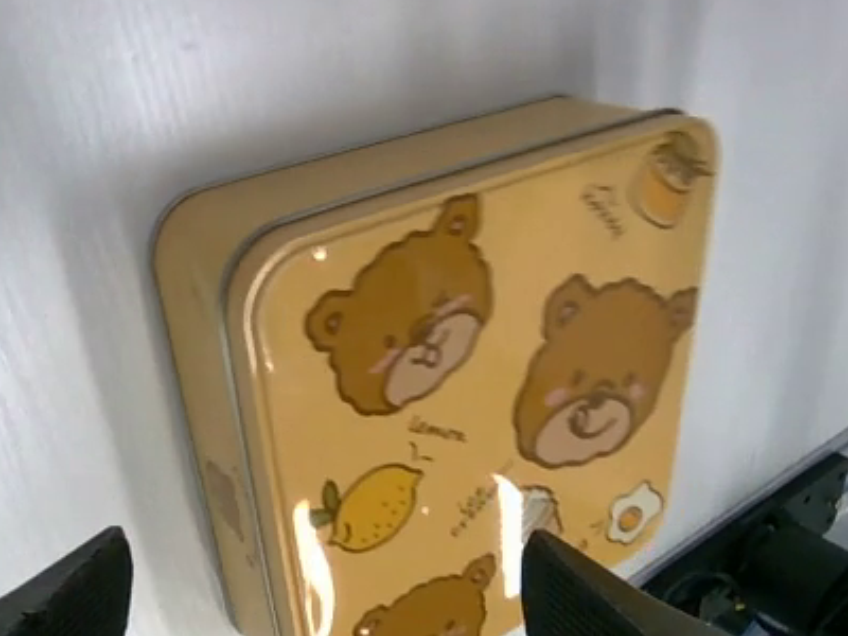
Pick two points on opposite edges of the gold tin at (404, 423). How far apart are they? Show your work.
Actual span ≈ 18.2 cm
Opposite edges: (202, 476), (686, 350)
Apparent span = √((686 − 202)² + (476 − 350)²) = 500 px
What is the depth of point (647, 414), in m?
0.312
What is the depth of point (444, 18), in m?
0.265
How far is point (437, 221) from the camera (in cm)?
22.0
